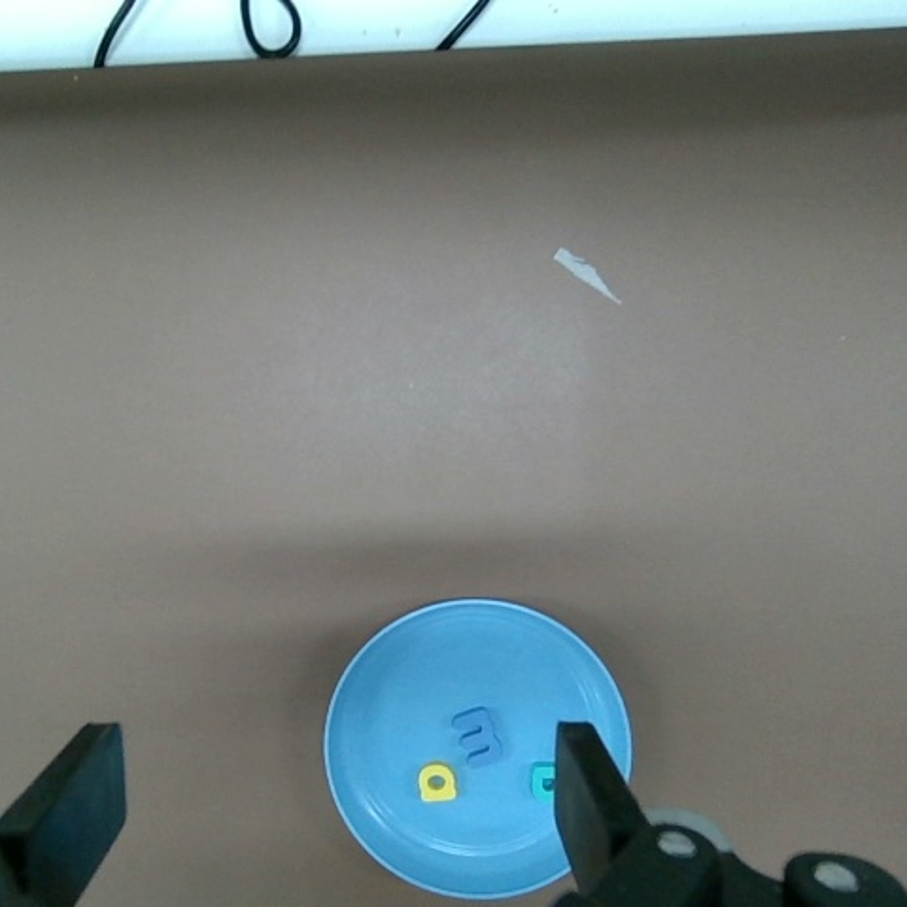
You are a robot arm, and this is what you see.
- Tell me how far the end effector's fingertips are from the blue plate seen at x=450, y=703.
- ~34.4 centimeters
